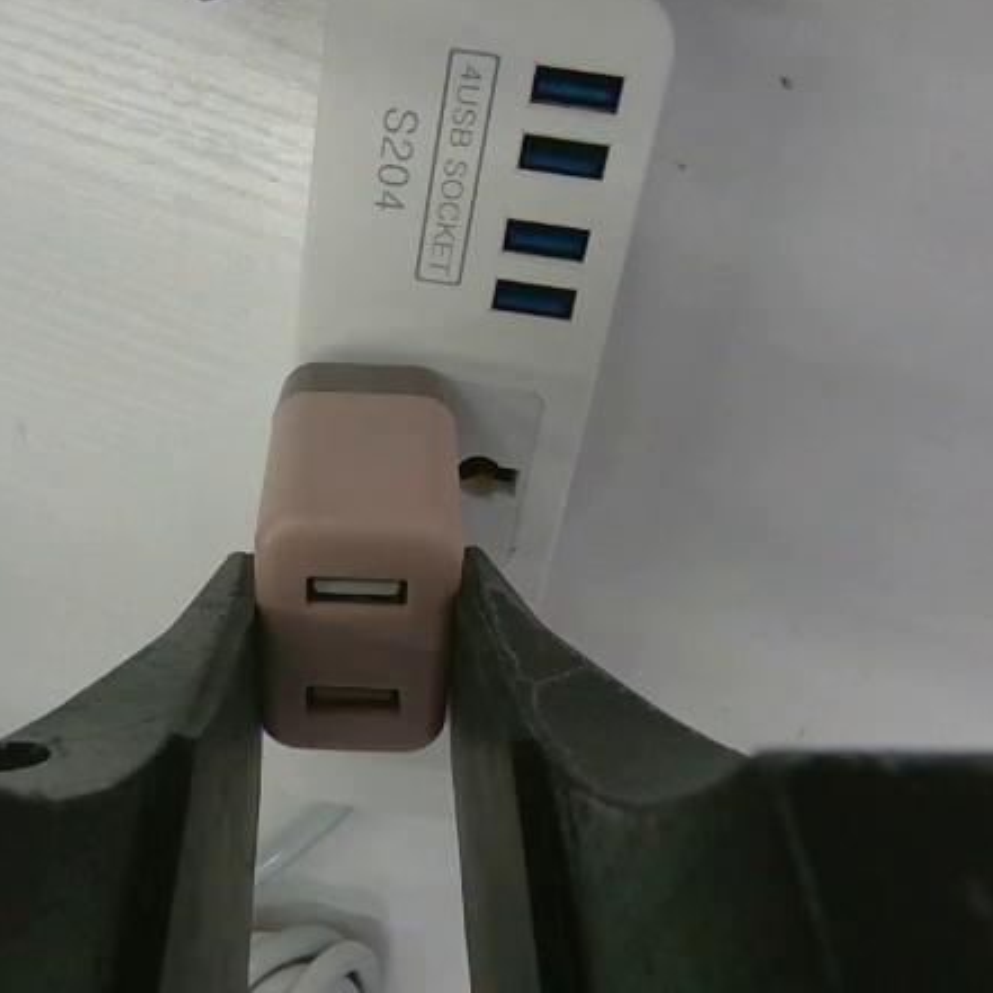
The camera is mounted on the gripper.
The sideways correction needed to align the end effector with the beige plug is 0.1 cm right.
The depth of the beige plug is 12.0 cm.
